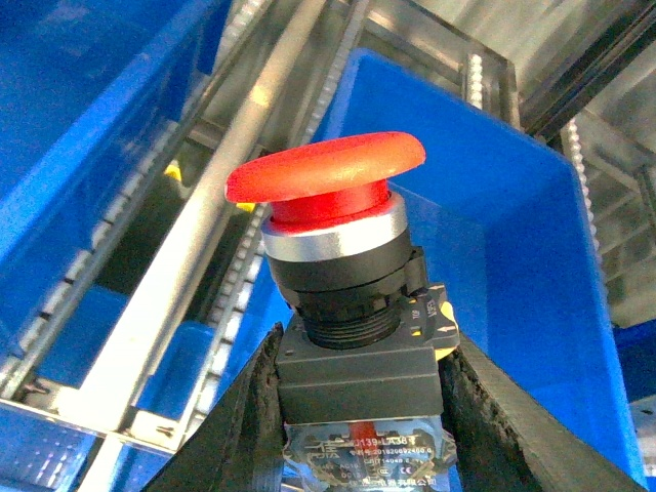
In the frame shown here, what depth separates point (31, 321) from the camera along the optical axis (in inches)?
13.76

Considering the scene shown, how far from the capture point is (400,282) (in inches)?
3.08

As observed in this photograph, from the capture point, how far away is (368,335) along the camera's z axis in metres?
0.08

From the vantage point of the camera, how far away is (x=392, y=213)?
7.5cm

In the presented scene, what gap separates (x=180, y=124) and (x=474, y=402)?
1.676 ft

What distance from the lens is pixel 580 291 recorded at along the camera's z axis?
1.527 feet

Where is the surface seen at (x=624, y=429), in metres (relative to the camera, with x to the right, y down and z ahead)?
(0.264, 0.160, 0.361)

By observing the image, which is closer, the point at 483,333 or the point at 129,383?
the point at 129,383

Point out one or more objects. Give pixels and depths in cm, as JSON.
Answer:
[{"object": "red button", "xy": [325, 174], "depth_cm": 6.7}]

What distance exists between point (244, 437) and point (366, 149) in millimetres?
52

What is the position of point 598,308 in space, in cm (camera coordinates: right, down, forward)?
(29.3, 6.2, 43.9)

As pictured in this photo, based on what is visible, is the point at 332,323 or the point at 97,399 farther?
the point at 97,399

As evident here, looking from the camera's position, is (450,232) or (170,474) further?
(450,232)

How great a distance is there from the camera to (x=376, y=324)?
78 millimetres

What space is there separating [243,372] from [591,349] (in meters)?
0.46

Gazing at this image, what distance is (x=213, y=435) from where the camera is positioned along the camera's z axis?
6.8 centimetres

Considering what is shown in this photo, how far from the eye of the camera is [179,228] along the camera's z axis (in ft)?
1.38

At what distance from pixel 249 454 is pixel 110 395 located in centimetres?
31.1
